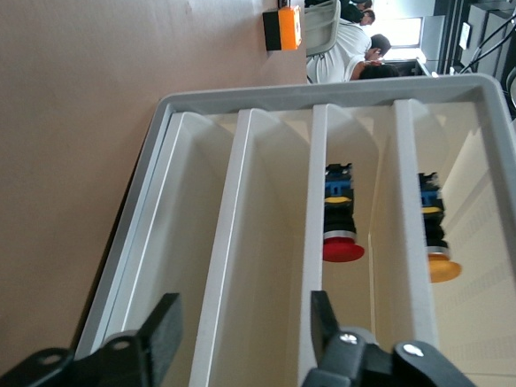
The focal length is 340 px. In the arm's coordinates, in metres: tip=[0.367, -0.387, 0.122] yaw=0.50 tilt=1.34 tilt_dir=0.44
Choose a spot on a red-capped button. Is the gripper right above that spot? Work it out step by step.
Red-capped button: pixel (340, 247)
Spot straight below the gripper: (28, 283)
Offset right in the image ≈ 0.109 m
Offset up in the image ≈ -0.006 m (as if seen from straight overhead; perspective puts the point's pixel above the landing spot)
Image right, in the arm's axes = (cos(yaw), sin(yaw)) = (cos(0.50), sin(0.50)) = (0.878, 0.479)
Image up, in the arm's axes = (-sin(yaw), cos(yaw)) = (-0.479, 0.878)
Move = offset right × image right + offset up × image up = 0.109 × (0.878, 0.479) + (-0.006) × (-0.479, 0.878) = (0.099, 0.047) m
New position = tip + move = (0.367, -0.387) + (0.099, 0.047) = (0.466, -0.340) m
Length of the move = √(0.099² + 0.047²) = 0.110 m
Lined up (within 0.02 m)? 0.110 ≥ 0.02, so no
